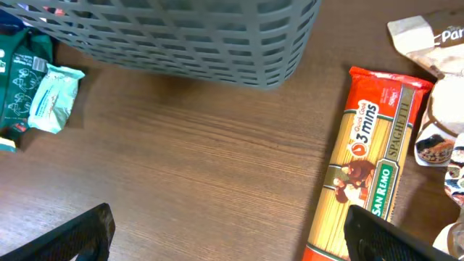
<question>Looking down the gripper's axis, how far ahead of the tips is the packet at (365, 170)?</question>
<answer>169 millimeters</answer>
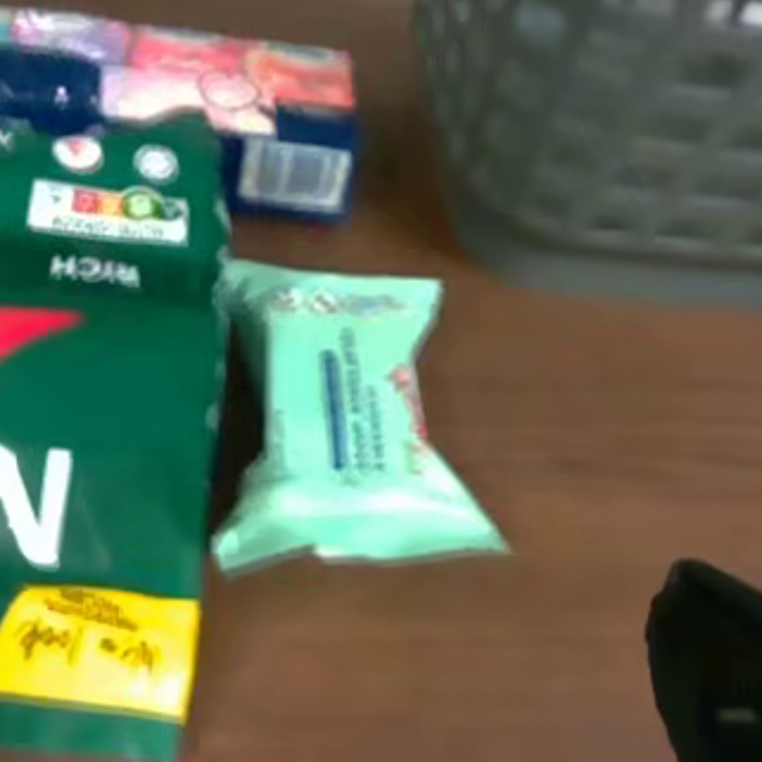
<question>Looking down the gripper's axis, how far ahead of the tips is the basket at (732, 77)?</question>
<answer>200 millimeters</answer>
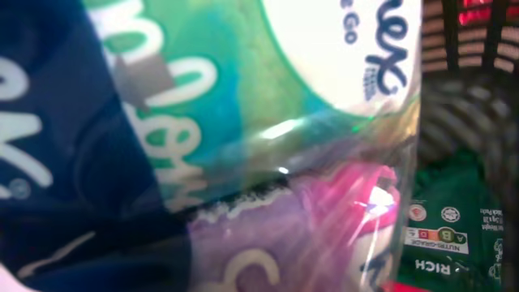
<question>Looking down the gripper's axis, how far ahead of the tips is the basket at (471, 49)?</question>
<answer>205 millimeters</answer>
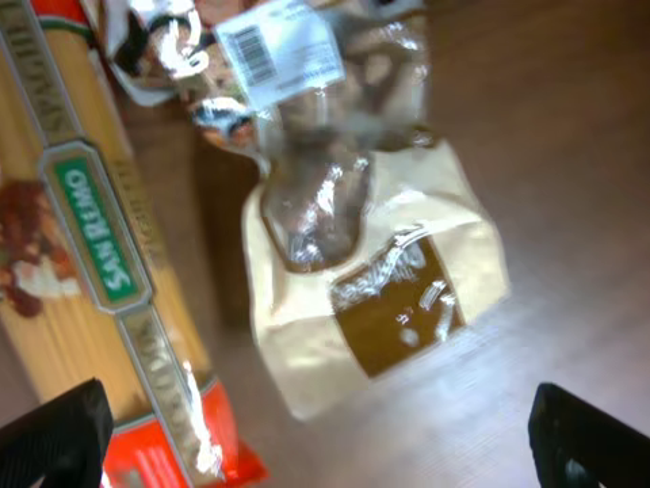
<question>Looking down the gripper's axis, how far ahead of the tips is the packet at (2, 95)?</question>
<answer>121 millimeters</answer>
